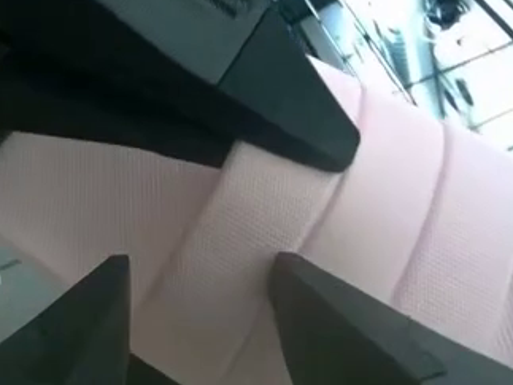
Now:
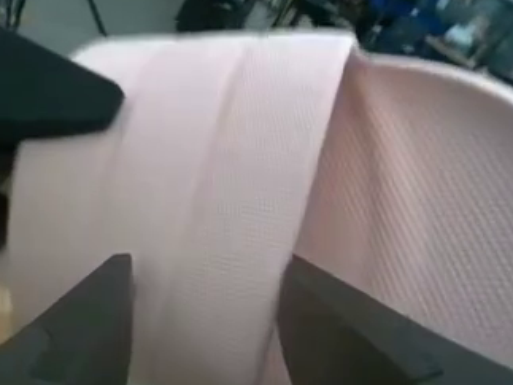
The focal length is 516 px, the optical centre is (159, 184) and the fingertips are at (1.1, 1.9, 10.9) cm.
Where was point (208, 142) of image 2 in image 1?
[423, 220]
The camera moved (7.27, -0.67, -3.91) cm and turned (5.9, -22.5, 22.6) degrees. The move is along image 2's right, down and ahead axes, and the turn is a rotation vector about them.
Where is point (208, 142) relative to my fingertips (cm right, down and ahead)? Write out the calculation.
In image 1: (423, 220)
Lens distortion: small
Corrected for the turn = (423, 220) rotated by (-5.9, 22.5, -22.6) degrees = (763, 102)
Disparity in x = 763 − 208 = 555 px
Pixels from centre = 763 − 159 = 604 px
Depth = (focal length × move right − pixels from centre × move ahead) / disparity = (516 × 7.27 − 604 × (-3.91)) / 555 = (3751.32 − (-2361.64)) / 555 = 6112.96 / 555 = 11.0 cm
Right of the camera = (x − centre x) × depth / focal length = (208 − 159) × 11.0 / 516 = 1.0 cm
Down from the camera = (y − centre y) × depth / focal length = (142 − 184) × 11.0 / 516 = -0.9 cm
Offset = (right, down, depth) − fingertips = (1.0, -0.9, 11.0) − (1.1, 1.9, 10.9) = (-0.1, -2.8, 0.1) cm
Is that point where the fingertips would close? no
